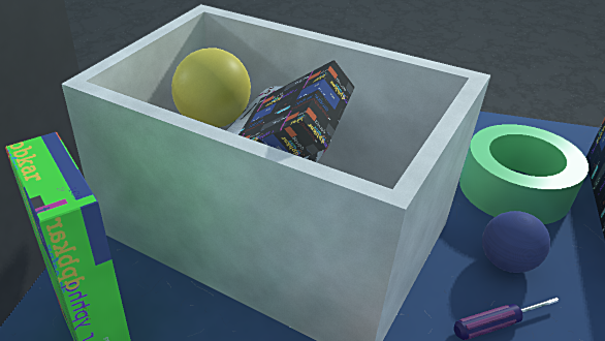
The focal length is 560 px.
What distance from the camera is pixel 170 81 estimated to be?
1.876ft

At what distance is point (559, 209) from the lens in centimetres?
60.2

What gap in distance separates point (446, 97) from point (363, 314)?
0.678ft

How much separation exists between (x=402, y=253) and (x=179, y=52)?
31.1 centimetres

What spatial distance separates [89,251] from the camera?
0.34m

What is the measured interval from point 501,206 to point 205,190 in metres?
0.32

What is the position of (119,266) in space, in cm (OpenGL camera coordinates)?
(-17.6, -9.2, -52.5)

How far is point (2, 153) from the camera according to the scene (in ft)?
2.42

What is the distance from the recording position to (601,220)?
24.24 inches

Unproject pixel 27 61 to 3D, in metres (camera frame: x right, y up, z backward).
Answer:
(-0.386, 0.154, -0.762)

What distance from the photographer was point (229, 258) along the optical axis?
473 mm

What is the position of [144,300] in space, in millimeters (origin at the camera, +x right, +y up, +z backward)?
(-143, -117, -495)

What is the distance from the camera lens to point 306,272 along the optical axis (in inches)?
17.08

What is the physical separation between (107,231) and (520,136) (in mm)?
459

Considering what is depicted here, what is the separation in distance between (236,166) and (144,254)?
0.622 feet

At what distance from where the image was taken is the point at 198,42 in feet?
1.95

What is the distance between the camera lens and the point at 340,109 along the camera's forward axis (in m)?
0.43
